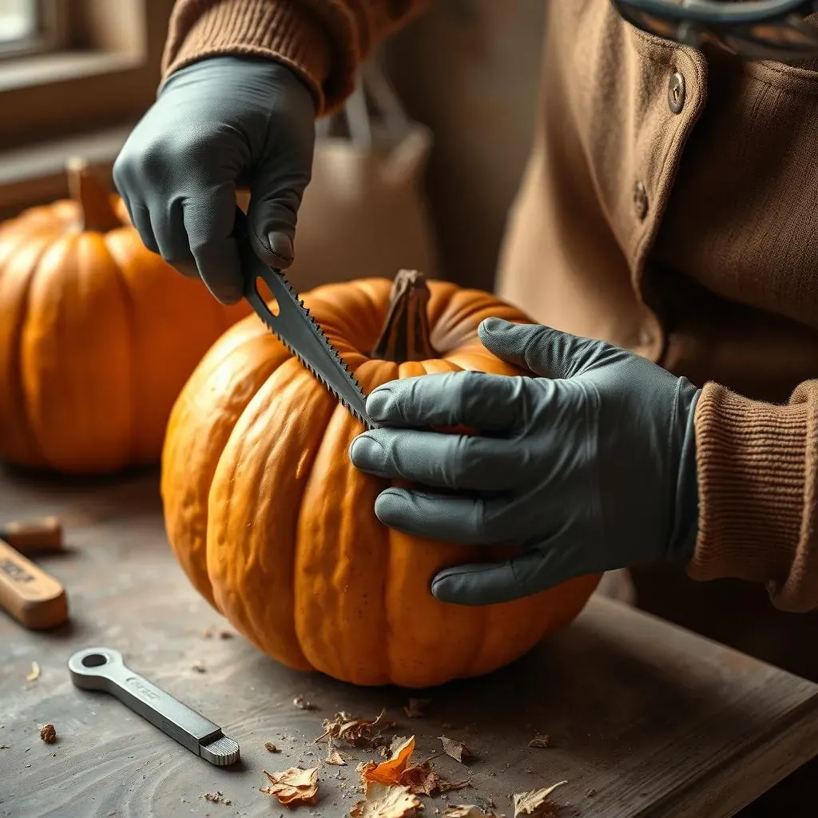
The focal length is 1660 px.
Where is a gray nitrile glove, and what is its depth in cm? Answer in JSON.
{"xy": [539, 463], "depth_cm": 87.6}
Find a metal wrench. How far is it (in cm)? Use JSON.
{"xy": [151, 704], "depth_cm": 92.4}
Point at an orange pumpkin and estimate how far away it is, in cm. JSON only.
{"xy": [318, 504], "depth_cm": 91.2}
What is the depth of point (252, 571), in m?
0.926
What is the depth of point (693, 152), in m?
0.999
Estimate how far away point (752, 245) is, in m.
0.978
